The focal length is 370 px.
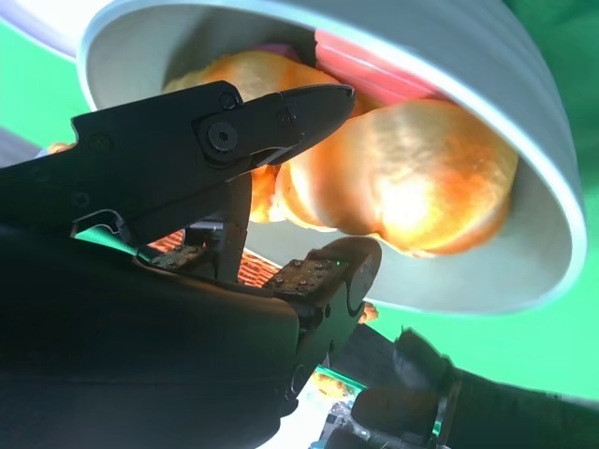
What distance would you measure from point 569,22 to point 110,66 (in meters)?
0.179

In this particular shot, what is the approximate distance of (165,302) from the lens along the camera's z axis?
7.5 cm

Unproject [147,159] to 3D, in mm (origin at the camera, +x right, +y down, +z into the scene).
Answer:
(-41, -17, 97)

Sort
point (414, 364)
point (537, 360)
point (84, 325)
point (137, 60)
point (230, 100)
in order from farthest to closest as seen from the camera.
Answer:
point (537, 360), point (414, 364), point (137, 60), point (230, 100), point (84, 325)

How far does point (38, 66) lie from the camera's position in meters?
0.328

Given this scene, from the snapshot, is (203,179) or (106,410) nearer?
(106,410)

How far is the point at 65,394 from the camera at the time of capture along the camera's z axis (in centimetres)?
6.1

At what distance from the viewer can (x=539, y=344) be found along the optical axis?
0.431m

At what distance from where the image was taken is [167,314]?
74 millimetres

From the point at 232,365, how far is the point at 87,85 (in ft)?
0.397

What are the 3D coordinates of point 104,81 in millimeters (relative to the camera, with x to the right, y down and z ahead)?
(-78, -56, 143)

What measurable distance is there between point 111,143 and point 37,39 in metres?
0.235

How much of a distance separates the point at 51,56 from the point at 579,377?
0.688 metres

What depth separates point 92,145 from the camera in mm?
89

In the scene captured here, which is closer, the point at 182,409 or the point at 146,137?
the point at 182,409

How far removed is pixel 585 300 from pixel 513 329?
0.437ft

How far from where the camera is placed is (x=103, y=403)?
6.5 centimetres

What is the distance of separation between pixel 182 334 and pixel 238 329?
0.59 inches

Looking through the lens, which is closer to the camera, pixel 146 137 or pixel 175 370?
pixel 175 370

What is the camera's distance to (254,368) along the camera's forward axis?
0.299ft

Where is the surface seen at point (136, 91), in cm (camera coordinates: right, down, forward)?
(-7.5, -6.0, 16.2)

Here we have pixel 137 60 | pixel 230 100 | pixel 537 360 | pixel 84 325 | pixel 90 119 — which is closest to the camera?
pixel 84 325

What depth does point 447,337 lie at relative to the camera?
550 millimetres
